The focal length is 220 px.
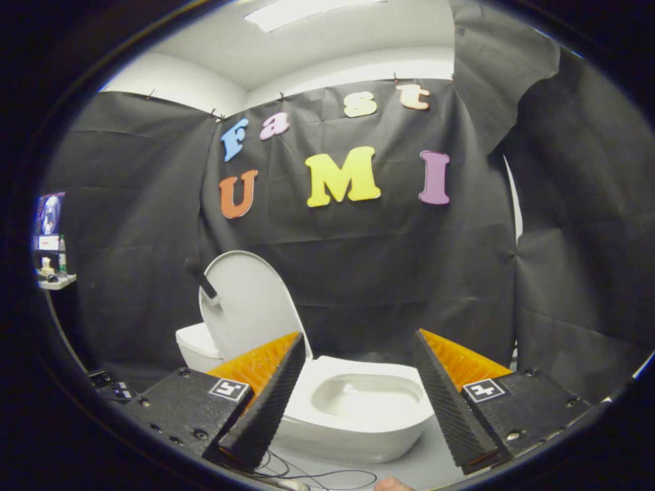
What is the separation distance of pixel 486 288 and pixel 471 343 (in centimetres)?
35.4

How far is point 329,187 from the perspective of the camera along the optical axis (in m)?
1.126

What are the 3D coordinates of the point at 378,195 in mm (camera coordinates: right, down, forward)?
(243, -283, 1033)

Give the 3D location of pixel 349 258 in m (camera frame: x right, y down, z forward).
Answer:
(0.111, 0.077, 1.104)

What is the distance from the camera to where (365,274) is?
3.540 ft

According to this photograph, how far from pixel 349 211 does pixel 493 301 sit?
0.890 m

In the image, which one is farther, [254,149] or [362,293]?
[254,149]

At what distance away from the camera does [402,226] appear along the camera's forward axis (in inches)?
39.68

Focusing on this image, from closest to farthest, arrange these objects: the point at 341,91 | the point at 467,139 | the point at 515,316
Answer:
the point at 515,316, the point at 467,139, the point at 341,91

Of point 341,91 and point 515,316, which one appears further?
point 341,91

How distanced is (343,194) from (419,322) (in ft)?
2.796

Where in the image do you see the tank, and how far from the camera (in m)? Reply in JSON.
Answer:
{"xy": [198, 344], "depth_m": 0.430}

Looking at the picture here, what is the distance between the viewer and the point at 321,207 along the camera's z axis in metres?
1.151

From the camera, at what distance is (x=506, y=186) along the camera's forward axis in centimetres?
73.5

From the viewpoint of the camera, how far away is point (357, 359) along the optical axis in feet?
3.654

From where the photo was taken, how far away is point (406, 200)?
994mm

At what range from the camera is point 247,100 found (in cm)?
153.6

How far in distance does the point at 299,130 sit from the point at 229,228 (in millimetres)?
853
